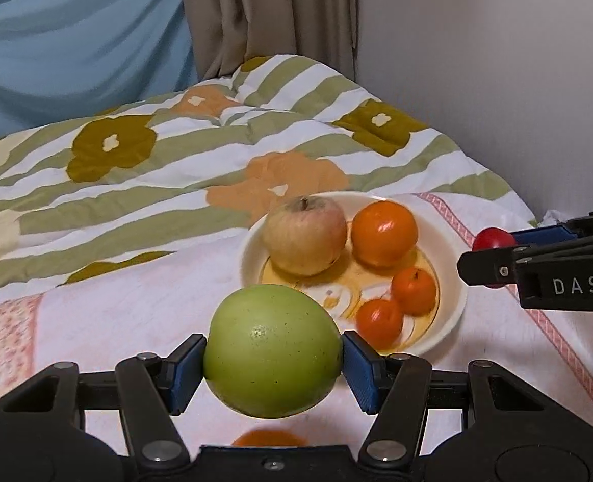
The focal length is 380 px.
The distance from the camera to pixel column 506, row 435 is 60mm.
A string stretched from pixel column 76, row 300 to the pink-and-white towel at column 117, row 309 would measure 52mm.
The camera's distance to the bed at column 86, row 186 is greater than its distance to the large orange at column 384, row 233 by 459mm.
Taking depth into account, the large orange at column 384, row 233 and pixel column 69, row 395 are 286mm apart.
Of the two, pixel column 37, row 183 and the pink-and-white towel at column 117, row 309, the farther is pixel column 37, row 183.
Looking through the camera, the pale yellowish apple at column 306, row 235 is about 304mm away.
Depth-wise, of pixel column 22, row 356 and pixel column 209, row 44, the nearer is pixel column 22, row 356.
